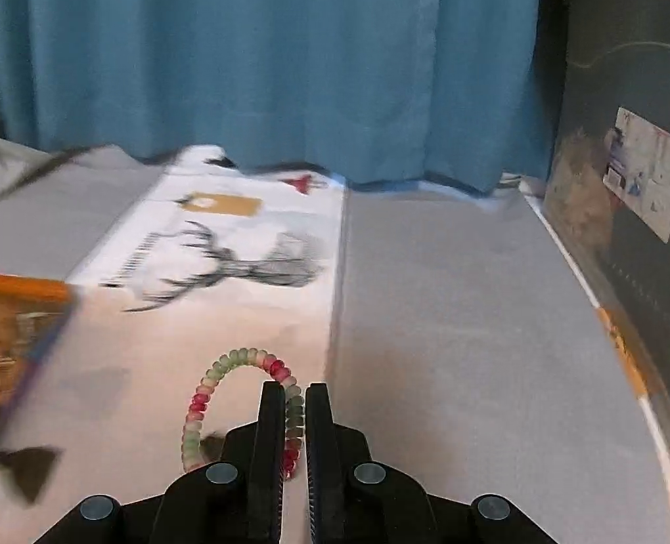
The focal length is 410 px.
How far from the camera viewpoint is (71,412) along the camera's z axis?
27.0cm

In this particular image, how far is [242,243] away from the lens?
49.3 cm

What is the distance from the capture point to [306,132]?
0.615 meters

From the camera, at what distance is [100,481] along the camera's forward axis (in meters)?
0.229

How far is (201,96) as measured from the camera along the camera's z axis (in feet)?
2.075

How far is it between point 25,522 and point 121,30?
27.52 inches

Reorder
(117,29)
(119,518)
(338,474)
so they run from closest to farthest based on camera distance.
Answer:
(119,518) < (338,474) < (117,29)

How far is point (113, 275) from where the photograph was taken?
1.376ft

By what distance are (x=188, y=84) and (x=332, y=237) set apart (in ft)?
1.272

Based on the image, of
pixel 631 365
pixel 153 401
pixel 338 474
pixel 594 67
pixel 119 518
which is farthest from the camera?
pixel 594 67

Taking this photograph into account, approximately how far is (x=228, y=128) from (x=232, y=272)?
306mm

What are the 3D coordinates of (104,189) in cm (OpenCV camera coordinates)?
(-38.4, -14.4, 59.2)

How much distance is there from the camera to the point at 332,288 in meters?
0.439

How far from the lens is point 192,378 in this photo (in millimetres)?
322

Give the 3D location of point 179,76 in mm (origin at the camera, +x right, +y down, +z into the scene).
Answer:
(-258, -341, 602)

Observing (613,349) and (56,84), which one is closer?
(613,349)

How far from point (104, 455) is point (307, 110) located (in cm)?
53.8

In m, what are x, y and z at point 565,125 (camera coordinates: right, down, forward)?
(0.389, -0.244, 0.566)

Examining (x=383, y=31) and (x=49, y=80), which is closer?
(x=383, y=31)

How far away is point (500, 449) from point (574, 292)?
0.904 ft

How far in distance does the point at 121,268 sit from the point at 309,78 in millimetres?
382

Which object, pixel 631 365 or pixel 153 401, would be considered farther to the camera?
pixel 631 365

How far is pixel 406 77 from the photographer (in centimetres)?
52.3
